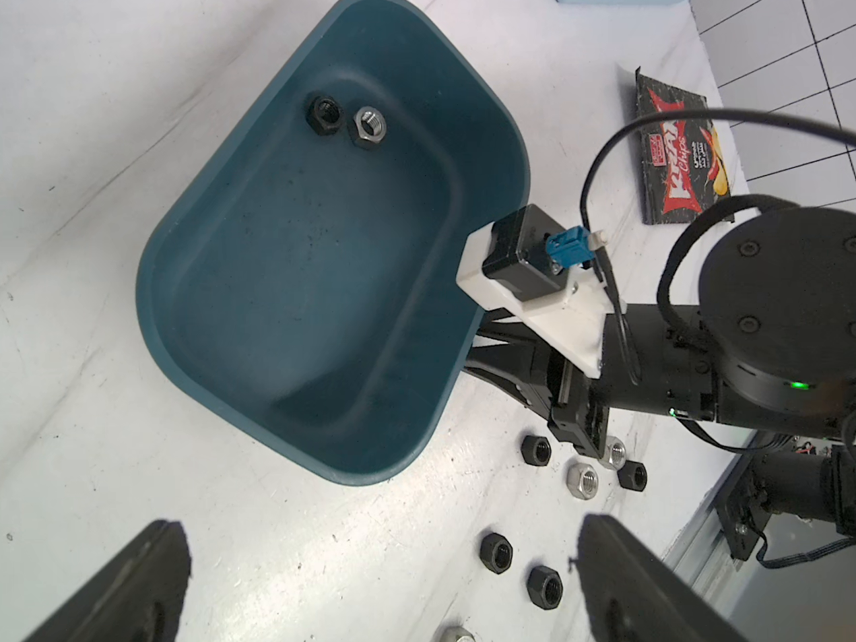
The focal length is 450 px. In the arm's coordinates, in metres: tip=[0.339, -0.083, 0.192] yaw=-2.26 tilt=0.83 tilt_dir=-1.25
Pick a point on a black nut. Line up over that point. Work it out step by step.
Black nut: at (322, 116)
Spot straight below the gripper: (205, 441)
Offset right in the image ≈ 0.059 m
Offset up in the image ≈ 0.189 m
Image right, in the arm's axes = (cos(yaw), sin(yaw)) = (cos(-2.26), sin(-2.26)) = (-0.636, -0.772)
Image up, in the arm's axes = (-sin(yaw), cos(yaw)) = (0.772, -0.636)
Move = offset right · image right + offset up · image up = 0.059 · (-0.636, -0.772) + 0.189 · (0.772, -0.636) = (0.108, -0.166) m
Target = tip + move = (0.339, -0.083) + (0.108, -0.166) = (0.447, -0.249) m
Distance to move = √(0.108² + (-0.166)²) = 0.198 m
Lined up to begin with (within 0.02 m)? 0.198 ≥ 0.02, so no
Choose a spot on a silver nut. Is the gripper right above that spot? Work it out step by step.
Silver nut: at (369, 126)
Spot straight below the gripper: (205, 441)
Offset right in the image ≈ 0.095 m
Offset up in the image ≈ 0.193 m
Image right, in the arm's axes = (cos(yaw), sin(yaw)) = (cos(-2.26), sin(-2.26)) = (-0.636, -0.772)
Image up, in the arm's axes = (-sin(yaw), cos(yaw)) = (0.772, -0.636)
Move = offset right · image right + offset up · image up = 0.095 · (-0.636, -0.772) + 0.193 · (0.772, -0.636) = (0.089, -0.196) m
Target = tip + move = (0.339, -0.083) + (0.089, -0.196) = (0.428, -0.279) m
Distance to move = √(0.089² + (-0.196)²) = 0.215 m
Lined up (within 0.02 m)? 0.215 ≥ 0.02, so no
